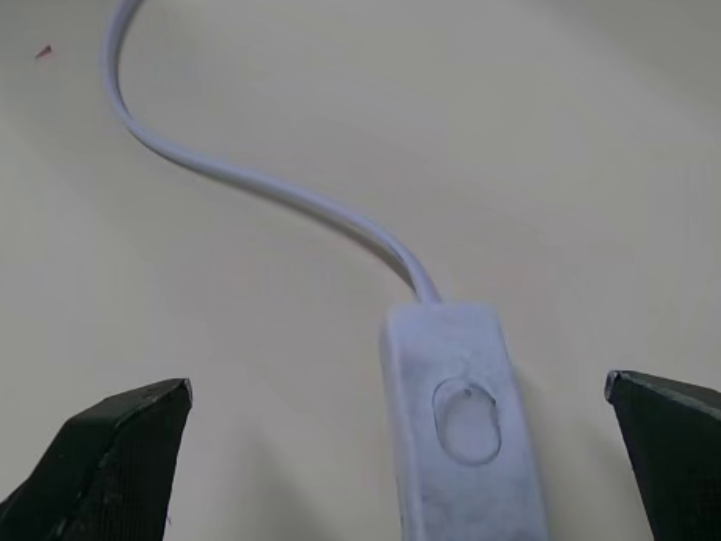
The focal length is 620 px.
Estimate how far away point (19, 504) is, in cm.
6.3
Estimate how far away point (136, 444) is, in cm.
7.8
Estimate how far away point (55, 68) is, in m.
0.203
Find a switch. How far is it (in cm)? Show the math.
Position in the image: (465, 443)
Endpoints: (462, 380), (471, 463)
Apparent size = sqrt((471 - 462)**2 + (463 - 380)**2) = 83 px
True size ~ 1.6 cm
Distance from the camera = focal length * true size / apparent size = 620 * 1.6 / 83 = 12.0 cm
